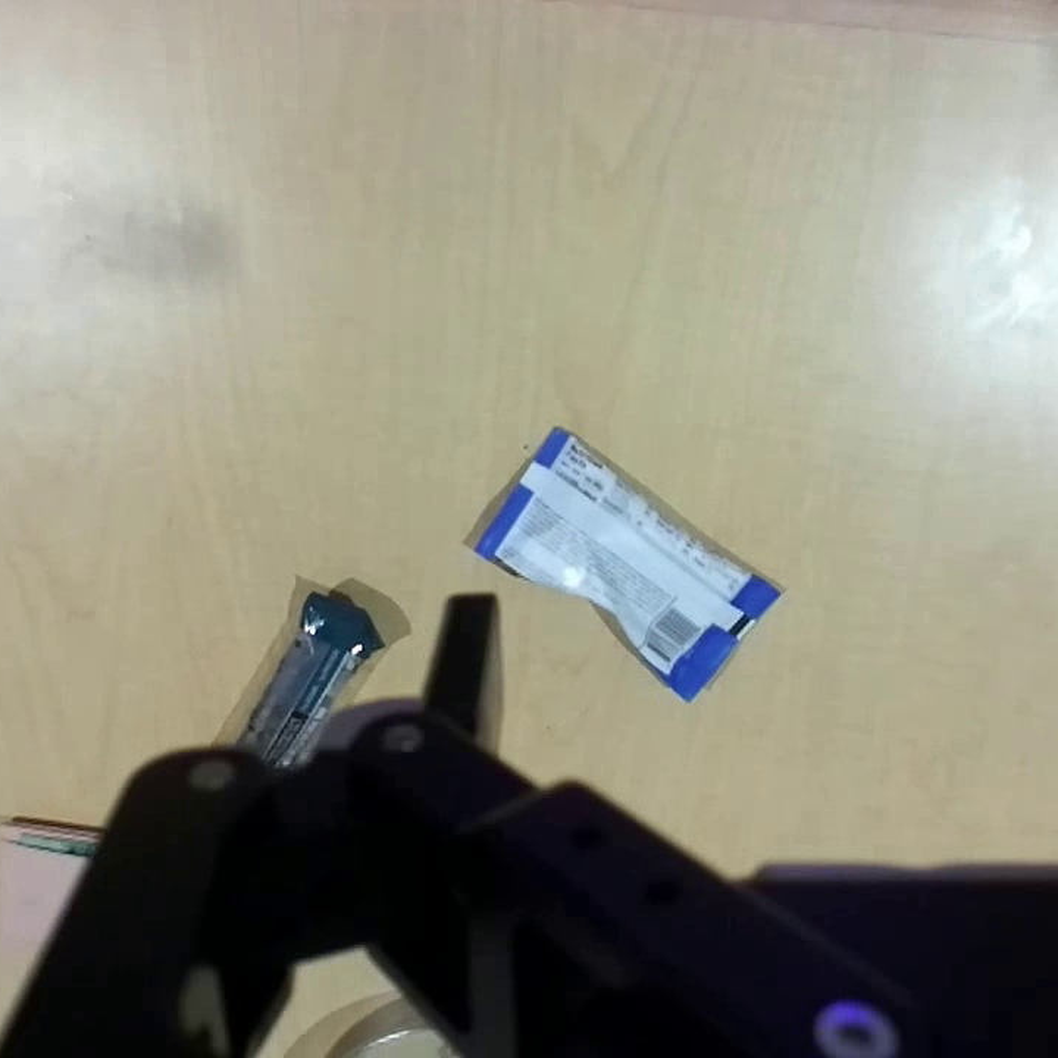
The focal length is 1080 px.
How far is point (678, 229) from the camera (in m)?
0.483
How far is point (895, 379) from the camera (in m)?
0.506
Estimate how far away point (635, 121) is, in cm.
46.9
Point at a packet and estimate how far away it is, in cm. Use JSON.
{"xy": [632, 562], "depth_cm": 51.4}
